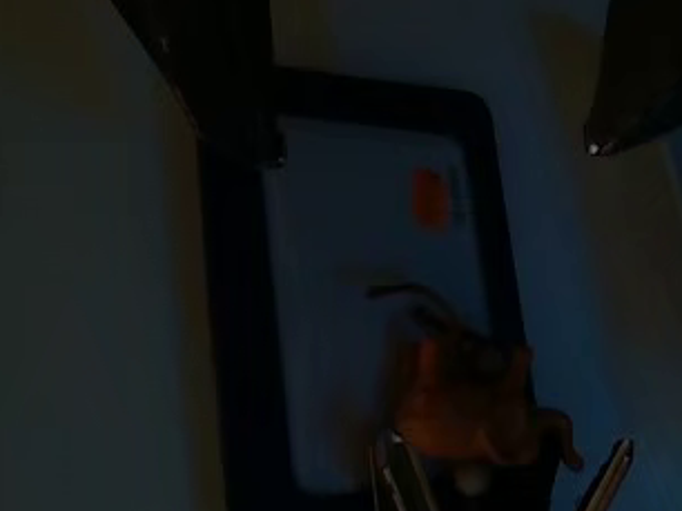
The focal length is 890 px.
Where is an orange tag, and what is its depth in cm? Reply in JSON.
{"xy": [431, 188], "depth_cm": 16.8}
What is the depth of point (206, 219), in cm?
14.5
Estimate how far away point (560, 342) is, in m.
0.178
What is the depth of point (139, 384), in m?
0.138
